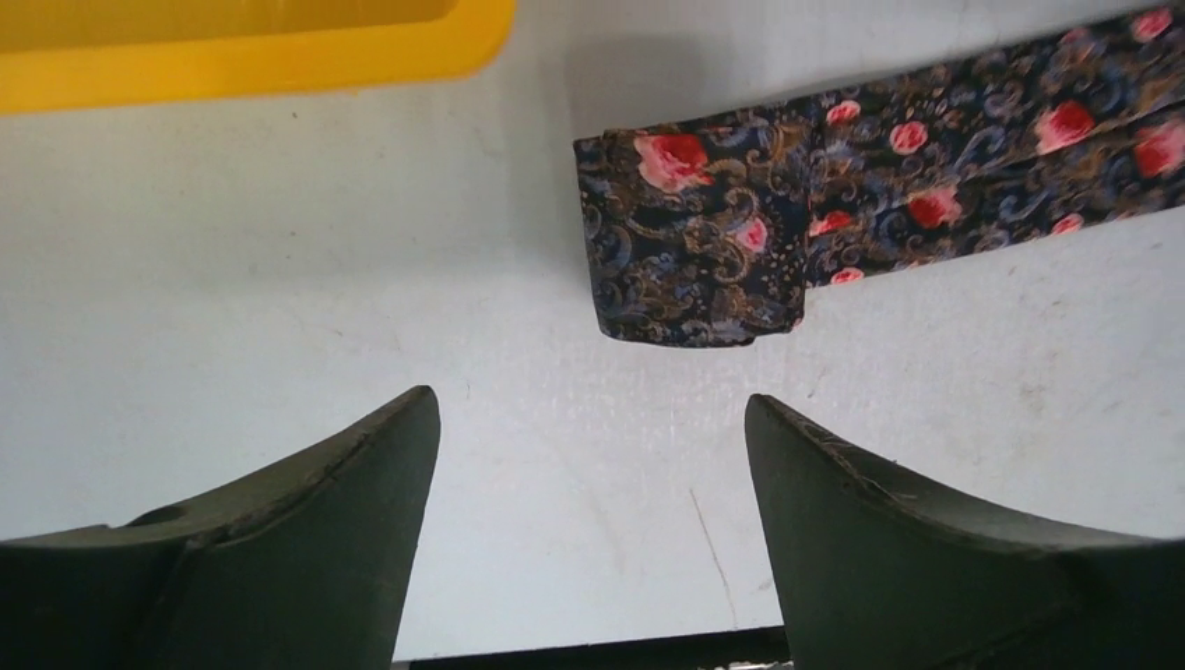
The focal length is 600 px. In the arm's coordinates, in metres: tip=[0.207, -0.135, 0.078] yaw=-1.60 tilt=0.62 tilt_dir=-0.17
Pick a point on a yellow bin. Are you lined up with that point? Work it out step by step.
Yellow bin: pixel (92, 52)
Where the gripper would land if lowered straight down: (570, 333)
Gap right in the image: about -0.102 m
Gap up in the image: about 0.081 m
Image right, in the arm's axes = (cos(yaw), sin(yaw)) = (cos(-1.60), sin(-1.60)) = (-0.029, -1.000)
Image up, in the arm's axes = (-sin(yaw), cos(yaw)) = (1.000, -0.029)
Move = gap right * image right + gap up * image up = -0.102 * (-0.029, -1.000) + 0.081 * (1.000, -0.029) = (0.084, 0.100) m
Goal = tip + move = (0.207, -0.135) + (0.084, 0.100) = (0.291, -0.035) m
Length of the move = sqrt(0.084^2 + 0.100^2) = 0.131 m
Lined up (within 0.02 m)? 0.131 >= 0.02, so no
